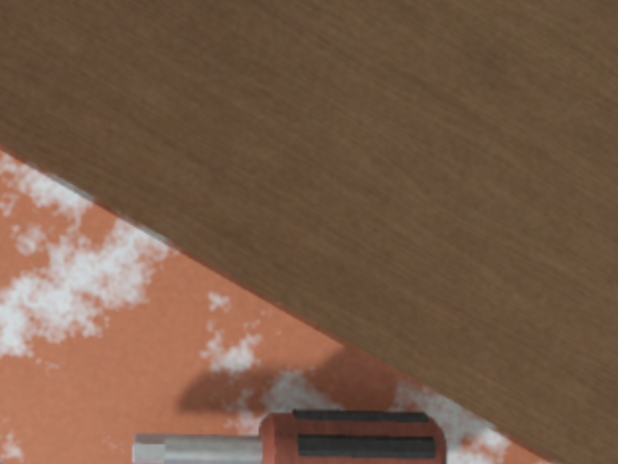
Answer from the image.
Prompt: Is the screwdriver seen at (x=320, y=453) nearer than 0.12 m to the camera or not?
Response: no

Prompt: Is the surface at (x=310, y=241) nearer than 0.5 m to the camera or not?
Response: no

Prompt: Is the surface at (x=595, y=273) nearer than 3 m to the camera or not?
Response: yes

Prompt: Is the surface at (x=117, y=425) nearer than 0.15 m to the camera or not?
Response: no

